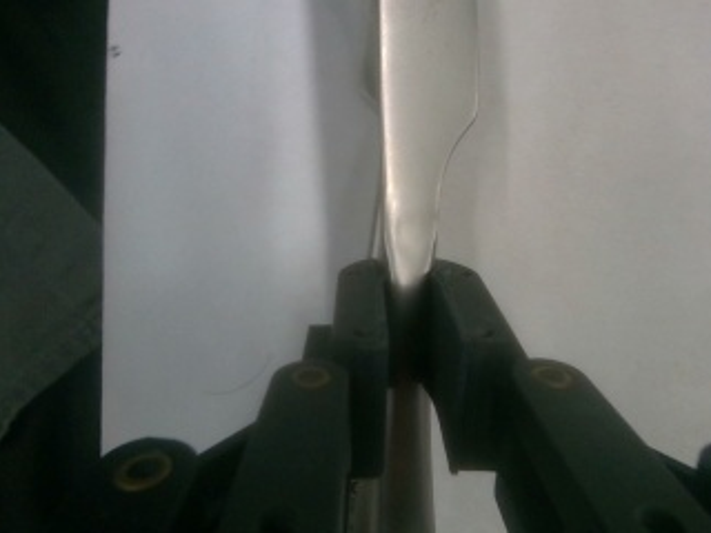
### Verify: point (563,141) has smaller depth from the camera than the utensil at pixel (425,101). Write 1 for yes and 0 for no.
0

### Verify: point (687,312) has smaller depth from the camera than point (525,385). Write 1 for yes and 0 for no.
0

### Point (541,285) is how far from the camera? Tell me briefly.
13.1 centimetres or so.

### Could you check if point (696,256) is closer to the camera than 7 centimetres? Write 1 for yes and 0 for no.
0

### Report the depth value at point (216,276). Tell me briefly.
Maybe 12.7 centimetres.

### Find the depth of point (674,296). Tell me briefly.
13.2 centimetres or so.

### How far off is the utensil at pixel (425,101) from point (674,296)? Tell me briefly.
They're about 9.5 centimetres apart.

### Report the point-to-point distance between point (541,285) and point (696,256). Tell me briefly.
Roughly 4.6 centimetres.

